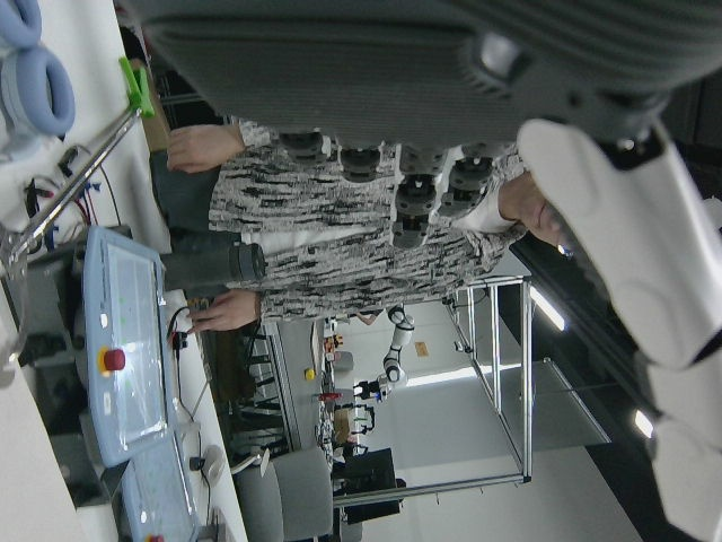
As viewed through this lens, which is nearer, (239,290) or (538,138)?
(538,138)

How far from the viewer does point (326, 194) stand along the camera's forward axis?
1152 millimetres

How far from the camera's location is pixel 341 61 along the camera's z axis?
85 mm

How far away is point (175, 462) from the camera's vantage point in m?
0.937

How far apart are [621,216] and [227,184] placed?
1122 mm

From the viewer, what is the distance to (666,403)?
0.135m

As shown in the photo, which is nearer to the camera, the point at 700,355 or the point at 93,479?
the point at 700,355

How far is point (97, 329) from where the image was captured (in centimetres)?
63.2

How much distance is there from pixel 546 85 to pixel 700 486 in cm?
14.4

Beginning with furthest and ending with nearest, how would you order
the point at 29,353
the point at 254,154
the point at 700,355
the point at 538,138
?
the point at 254,154 → the point at 29,353 → the point at 700,355 → the point at 538,138

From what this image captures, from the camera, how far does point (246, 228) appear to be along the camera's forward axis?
1187 millimetres

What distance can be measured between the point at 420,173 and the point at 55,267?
0.576 metres

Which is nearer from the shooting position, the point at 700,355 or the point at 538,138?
the point at 538,138

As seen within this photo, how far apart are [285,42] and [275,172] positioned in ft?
3.542

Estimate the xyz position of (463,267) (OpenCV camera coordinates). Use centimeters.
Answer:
(25.6, -0.4, 133.3)

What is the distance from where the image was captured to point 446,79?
0.279ft

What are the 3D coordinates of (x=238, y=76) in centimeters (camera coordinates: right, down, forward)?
(-2.3, -3.5, 9.5)

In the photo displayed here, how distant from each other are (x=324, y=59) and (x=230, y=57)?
17mm

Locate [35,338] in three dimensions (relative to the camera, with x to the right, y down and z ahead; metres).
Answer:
(-0.392, 0.083, 0.624)

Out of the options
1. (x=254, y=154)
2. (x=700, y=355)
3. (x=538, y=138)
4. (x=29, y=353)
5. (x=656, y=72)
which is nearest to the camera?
(x=656, y=72)

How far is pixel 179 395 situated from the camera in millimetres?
1115

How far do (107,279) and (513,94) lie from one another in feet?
2.280

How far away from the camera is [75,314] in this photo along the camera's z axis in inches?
25.37
